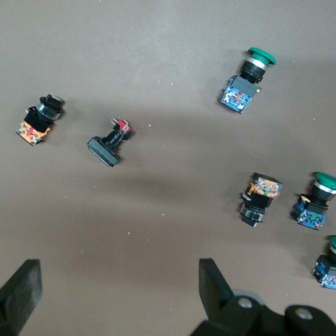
whats the distance gripper tips -> the green-capped push buttons at pixel 321,201
A) 0.197 metres
B) 0.352 metres
C) 0.626 metres
B) 0.352 metres
